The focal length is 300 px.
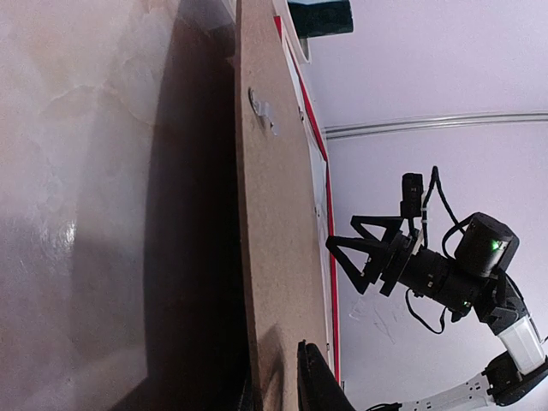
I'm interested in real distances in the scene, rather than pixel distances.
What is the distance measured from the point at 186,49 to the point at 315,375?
0.138 metres

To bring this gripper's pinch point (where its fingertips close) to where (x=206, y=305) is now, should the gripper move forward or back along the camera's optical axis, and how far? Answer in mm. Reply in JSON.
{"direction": "forward", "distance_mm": 28}

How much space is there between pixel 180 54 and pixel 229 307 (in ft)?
0.397

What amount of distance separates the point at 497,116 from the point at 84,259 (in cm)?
107.0

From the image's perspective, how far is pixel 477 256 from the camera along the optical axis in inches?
11.66

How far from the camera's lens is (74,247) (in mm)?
63

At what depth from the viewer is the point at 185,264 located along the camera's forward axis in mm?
111

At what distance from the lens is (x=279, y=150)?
142mm

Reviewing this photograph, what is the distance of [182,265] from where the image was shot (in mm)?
110

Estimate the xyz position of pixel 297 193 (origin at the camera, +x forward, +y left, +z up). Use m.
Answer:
(0.184, -0.014, 0.008)

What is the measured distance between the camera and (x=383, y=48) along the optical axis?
0.541 meters

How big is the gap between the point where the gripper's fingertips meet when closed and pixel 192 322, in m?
0.037

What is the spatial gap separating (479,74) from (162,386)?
33.02 inches

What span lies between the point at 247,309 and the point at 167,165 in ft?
0.200

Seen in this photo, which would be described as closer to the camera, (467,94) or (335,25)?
(335,25)

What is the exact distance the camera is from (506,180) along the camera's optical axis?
731mm

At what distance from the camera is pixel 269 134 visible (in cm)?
12.5

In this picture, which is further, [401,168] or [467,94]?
[401,168]

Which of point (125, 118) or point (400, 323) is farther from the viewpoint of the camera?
point (400, 323)

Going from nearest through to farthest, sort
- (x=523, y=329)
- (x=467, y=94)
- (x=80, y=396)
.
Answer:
1. (x=80, y=396)
2. (x=523, y=329)
3. (x=467, y=94)

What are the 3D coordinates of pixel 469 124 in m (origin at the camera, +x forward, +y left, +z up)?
(0.797, -0.616, 0.258)

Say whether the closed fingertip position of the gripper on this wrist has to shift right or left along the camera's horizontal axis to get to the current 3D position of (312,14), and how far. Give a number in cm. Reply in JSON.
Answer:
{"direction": "right", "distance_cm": 4.8}

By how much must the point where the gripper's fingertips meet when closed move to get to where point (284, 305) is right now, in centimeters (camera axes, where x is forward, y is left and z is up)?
(1.7, -0.2, 1.3)

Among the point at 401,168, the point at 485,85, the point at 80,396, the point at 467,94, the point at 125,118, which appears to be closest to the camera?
the point at 80,396

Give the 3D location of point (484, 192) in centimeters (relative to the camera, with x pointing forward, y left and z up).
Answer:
(74.9, -62.0, 4.2)

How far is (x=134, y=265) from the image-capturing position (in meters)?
0.084

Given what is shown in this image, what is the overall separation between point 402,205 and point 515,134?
2.554ft
